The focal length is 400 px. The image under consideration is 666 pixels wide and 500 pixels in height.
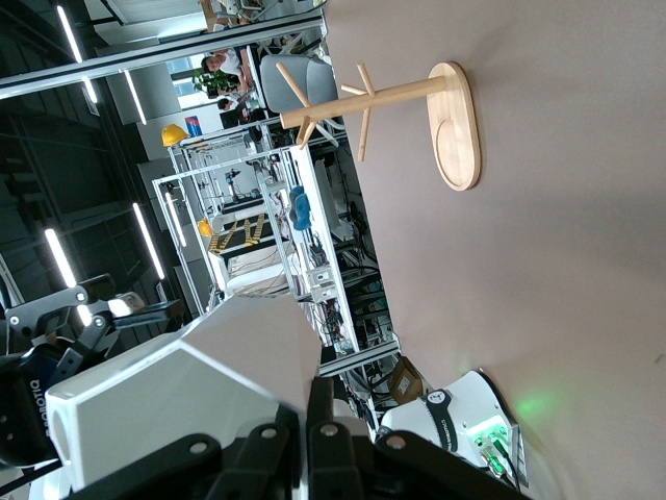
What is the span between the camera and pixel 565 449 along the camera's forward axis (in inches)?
26.72

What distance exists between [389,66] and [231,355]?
922 millimetres

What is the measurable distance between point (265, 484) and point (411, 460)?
3.6 cm

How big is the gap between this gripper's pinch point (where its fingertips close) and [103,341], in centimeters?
21.0

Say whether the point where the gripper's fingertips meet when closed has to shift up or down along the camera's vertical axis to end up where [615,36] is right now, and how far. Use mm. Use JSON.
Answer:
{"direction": "up", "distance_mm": 269}

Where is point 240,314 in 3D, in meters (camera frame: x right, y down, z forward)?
(-0.040, 0.027, 0.172)

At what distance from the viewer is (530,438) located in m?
0.789

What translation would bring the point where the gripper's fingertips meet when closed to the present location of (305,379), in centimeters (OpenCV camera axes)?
(0.0, -1.2, -1.5)

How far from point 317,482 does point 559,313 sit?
0.607 m

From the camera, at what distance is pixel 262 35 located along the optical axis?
1.242m

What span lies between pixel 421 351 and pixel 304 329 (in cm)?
123.1

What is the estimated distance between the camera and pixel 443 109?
71.8 centimetres

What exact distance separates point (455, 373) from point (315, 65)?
5.665 feet

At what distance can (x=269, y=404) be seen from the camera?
18.3 centimetres

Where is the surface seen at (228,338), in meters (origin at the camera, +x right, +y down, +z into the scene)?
(-0.041, 0.033, 0.155)

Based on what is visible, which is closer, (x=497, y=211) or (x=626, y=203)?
(x=626, y=203)

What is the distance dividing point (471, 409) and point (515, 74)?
0.658 meters

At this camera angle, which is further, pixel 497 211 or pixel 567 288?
pixel 497 211

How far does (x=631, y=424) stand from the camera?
1.699 feet

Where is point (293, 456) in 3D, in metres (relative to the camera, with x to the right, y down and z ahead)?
(-0.013, 0.065, 0.127)

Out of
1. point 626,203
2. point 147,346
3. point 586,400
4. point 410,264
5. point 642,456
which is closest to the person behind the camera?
point 147,346

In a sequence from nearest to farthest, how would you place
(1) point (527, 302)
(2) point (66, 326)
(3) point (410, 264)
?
1. (2) point (66, 326)
2. (1) point (527, 302)
3. (3) point (410, 264)

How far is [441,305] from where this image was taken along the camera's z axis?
3.441 feet

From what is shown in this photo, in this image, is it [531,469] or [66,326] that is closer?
[66,326]

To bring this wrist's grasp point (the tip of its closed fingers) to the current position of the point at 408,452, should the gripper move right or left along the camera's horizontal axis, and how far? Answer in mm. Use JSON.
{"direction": "right", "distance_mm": 30}

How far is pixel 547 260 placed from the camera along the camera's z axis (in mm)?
584

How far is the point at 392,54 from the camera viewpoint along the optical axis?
35.04 inches
